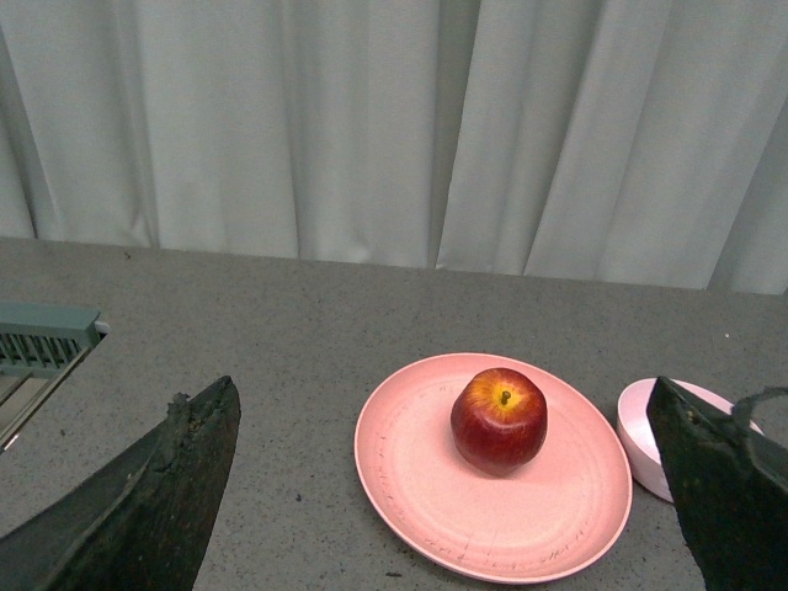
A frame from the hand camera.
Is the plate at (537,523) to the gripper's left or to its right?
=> Right
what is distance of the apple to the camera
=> Approximately 15.2 inches
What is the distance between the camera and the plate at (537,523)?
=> Approximately 15.0 inches
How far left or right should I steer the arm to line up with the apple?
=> Right by 2.9 inches
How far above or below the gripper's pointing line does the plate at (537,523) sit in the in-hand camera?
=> Down by 10.8 inches
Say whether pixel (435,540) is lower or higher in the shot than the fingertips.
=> Lower
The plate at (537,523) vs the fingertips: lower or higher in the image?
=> Lower
